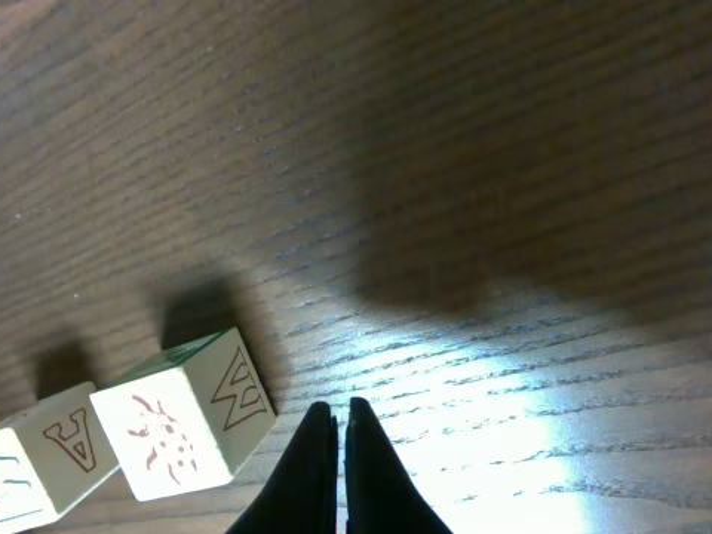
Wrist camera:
### Give me the depth of the spot at pixel <303, 63>. No need to be exact.
The camera is 0.11 meters from the spot at pixel <303, 63>.

### is the spot at pixel <370, 398> further away than 0.16 meters from cam
Answer yes or no.
No.

### Depth reading at the spot at pixel <512, 301>? No need to be exact.
Looks like 0.11 meters.

### Find which of the spot at pixel <134, 30> and the spot at pixel <631, 25> lies farther from the camera.
The spot at pixel <134, 30> is further.

### Tell me how far into the scene the spot at pixel <58, 508> sits, measured from the camera. No need to be exact.
About 0.13 meters from the camera.

